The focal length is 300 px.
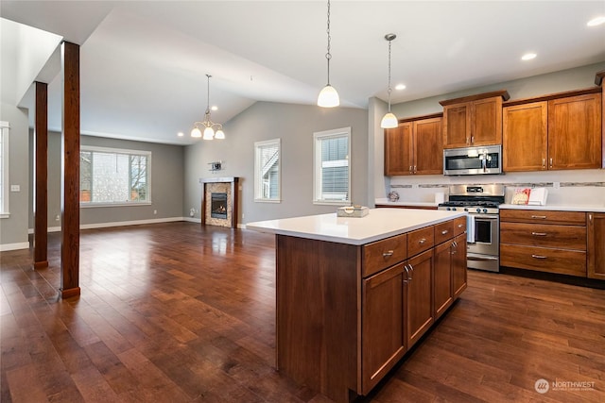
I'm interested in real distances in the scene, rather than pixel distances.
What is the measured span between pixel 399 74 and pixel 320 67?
108 cm

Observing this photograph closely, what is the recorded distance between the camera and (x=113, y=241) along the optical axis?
643cm

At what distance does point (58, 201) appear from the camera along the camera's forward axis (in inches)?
314

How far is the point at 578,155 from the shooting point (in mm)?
3705

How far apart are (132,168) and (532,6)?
32.5 ft

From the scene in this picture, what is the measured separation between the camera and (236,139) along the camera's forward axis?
8.60 m

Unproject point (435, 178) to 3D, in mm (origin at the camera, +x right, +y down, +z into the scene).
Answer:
(2240, -383, 5062)

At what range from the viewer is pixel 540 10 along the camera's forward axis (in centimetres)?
262

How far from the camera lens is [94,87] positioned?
239 inches

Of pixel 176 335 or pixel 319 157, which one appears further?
pixel 319 157

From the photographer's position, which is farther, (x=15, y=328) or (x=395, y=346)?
(x=15, y=328)

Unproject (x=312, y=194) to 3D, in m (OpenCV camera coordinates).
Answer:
(0.22, -0.15, 6.77)

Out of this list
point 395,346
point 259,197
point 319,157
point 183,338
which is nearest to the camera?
point 395,346

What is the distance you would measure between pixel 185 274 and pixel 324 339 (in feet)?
9.34

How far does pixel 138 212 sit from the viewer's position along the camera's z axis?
944 centimetres

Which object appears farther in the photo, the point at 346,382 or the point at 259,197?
the point at 259,197

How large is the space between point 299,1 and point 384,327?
2.60 metres

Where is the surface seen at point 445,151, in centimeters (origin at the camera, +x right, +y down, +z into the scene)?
(222, -78, 465)

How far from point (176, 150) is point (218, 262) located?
7.13 metres

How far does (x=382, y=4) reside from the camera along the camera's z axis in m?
2.56

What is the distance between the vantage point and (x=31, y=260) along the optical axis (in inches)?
187

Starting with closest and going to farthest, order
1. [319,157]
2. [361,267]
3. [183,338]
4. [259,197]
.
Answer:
[361,267] → [183,338] → [319,157] → [259,197]

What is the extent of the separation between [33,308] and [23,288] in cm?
83
